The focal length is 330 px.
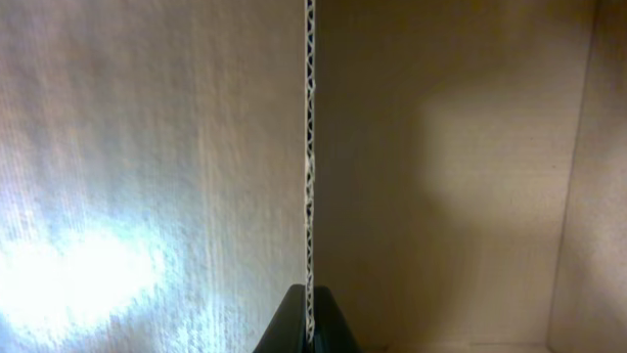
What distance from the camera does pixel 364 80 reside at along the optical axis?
161 millimetres

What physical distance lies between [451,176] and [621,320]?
0.10 meters

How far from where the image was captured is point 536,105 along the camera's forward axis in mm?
162

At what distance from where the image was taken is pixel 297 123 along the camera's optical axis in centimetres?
16.5

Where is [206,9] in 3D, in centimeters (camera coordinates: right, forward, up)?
(-5.0, 15.5, 7.8)

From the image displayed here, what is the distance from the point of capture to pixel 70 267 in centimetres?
18.0

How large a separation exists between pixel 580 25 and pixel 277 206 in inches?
6.65

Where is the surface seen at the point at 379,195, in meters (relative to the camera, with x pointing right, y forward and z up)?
(0.034, 0.172, -0.010)

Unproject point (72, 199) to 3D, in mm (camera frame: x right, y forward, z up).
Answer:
(-128, 173, -12)

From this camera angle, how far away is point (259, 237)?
17.7 cm

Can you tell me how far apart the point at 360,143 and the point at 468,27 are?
0.242ft

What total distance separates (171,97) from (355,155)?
96 mm

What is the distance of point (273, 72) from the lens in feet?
0.53

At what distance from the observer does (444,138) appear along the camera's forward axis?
0.17 m

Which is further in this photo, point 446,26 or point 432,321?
point 432,321

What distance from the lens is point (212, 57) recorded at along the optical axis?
15.9 cm

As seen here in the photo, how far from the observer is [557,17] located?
6.08 inches

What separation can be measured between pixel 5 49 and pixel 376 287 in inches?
8.73

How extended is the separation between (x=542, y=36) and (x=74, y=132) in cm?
23.4

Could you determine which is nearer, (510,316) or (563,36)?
(563,36)
